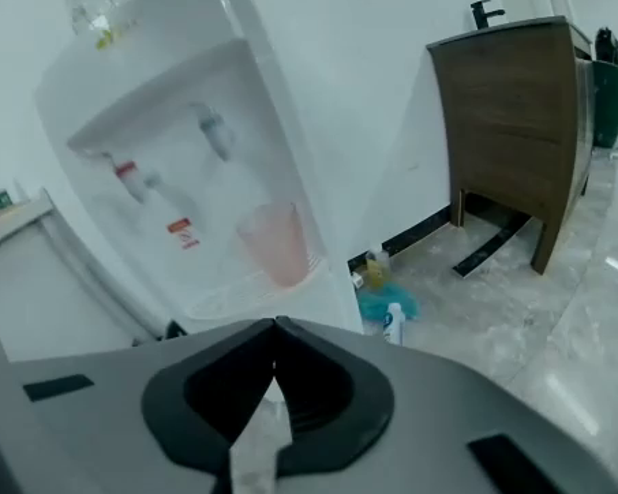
Q1. Where in the image can you see the red tap?
A1. x=124, y=172

Q2. Please compute the straight-line distance between the spot at x=169, y=259 and the spot at x=220, y=246.
A2. About 3.4 inches apart.

